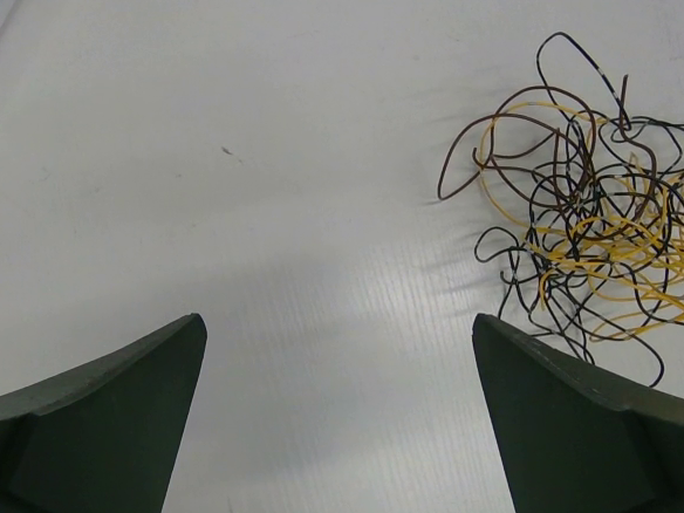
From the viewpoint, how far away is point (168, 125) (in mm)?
295

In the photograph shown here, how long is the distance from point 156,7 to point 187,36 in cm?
2.9

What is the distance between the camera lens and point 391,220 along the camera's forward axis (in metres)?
0.290

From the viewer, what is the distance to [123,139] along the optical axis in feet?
0.962

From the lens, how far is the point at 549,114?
300 mm

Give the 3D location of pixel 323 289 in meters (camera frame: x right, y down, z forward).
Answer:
(-0.013, 0.021, 0.285)

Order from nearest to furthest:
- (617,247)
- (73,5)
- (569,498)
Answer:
1. (569,498)
2. (617,247)
3. (73,5)

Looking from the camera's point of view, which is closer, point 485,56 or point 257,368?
point 257,368

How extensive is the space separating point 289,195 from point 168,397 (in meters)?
0.189

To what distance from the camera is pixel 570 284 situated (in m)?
0.288

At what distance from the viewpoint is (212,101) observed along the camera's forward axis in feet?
0.973

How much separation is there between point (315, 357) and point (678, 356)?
0.746 feet

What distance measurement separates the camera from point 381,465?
0.902ft

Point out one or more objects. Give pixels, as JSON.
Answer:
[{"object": "tangled cables", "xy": [586, 230]}]

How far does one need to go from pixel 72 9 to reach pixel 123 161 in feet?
0.350

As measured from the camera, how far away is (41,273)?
0.934ft

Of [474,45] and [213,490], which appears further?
[474,45]

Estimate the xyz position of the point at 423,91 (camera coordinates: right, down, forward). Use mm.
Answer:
(51, -105, 300)
